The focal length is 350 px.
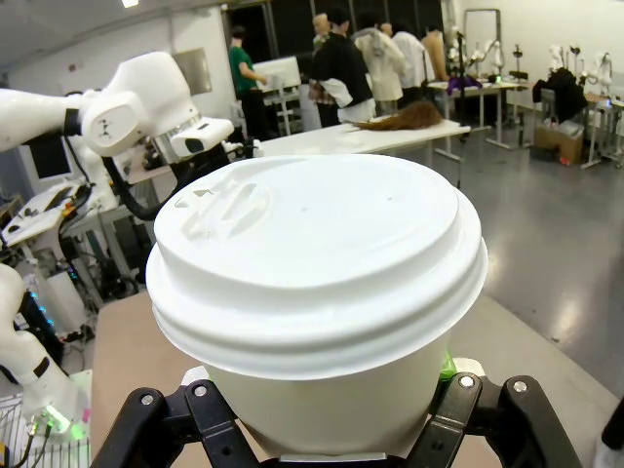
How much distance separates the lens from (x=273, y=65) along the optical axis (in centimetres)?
460.4

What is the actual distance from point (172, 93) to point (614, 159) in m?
4.90

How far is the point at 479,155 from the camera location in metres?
3.82

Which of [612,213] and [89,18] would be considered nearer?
[612,213]

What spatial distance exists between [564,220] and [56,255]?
3.78m

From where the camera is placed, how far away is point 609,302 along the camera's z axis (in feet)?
5.09

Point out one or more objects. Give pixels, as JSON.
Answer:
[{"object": "lid", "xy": [312, 245]}]

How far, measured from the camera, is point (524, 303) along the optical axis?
1.73m

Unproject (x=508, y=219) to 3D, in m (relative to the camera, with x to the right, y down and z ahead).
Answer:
(1.546, -0.173, 2.512)

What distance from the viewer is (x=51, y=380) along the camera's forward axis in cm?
62.1

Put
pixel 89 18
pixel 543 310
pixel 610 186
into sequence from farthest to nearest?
pixel 89 18
pixel 610 186
pixel 543 310

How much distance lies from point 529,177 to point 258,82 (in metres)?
3.37

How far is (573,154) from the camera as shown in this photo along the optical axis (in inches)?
130.03

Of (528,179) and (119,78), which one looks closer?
(119,78)

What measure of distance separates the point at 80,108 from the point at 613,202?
3.84 meters

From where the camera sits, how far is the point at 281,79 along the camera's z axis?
4751 mm

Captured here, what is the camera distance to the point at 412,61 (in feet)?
13.00

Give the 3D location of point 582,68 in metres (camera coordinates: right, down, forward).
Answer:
(3.606, -2.311, 3.321)
